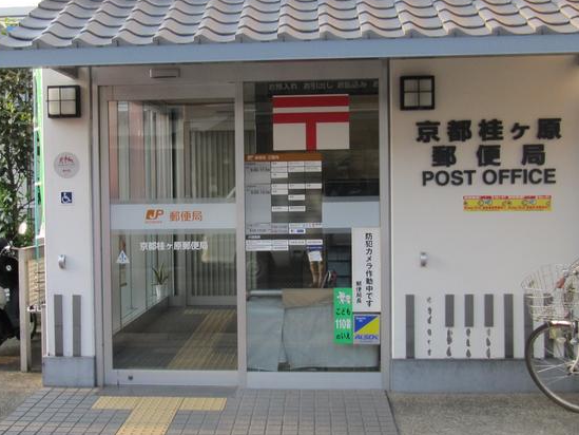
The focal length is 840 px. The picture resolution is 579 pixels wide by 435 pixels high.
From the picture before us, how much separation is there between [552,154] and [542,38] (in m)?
1.49

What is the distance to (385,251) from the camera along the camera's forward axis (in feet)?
23.6

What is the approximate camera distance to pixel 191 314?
24.5 feet

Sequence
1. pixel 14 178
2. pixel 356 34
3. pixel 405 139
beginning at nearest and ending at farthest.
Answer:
1. pixel 356 34
2. pixel 405 139
3. pixel 14 178

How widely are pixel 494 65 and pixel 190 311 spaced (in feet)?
11.0

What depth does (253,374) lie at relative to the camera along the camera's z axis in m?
7.34

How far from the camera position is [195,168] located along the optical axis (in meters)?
7.30

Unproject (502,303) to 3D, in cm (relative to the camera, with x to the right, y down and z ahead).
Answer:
(178, 72, 717)

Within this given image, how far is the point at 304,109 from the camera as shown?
7.23 m

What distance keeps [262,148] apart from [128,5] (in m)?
1.64

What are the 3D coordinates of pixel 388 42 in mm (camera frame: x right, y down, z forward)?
(678, -1203, 5863)

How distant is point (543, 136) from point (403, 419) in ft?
8.55

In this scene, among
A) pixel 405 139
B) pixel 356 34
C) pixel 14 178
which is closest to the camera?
pixel 356 34

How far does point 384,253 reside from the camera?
7196 millimetres

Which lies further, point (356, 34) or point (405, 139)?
point (405, 139)

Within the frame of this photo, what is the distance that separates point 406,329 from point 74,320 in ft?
9.45

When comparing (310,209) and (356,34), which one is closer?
(356,34)

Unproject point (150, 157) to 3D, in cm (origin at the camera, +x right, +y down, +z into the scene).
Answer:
(-123, -53, 735)

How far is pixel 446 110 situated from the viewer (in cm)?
712

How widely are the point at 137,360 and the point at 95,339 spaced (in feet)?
1.45

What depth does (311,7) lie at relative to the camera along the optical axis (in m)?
6.64

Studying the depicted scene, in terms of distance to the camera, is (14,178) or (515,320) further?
(14,178)

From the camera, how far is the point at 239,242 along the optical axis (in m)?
7.25
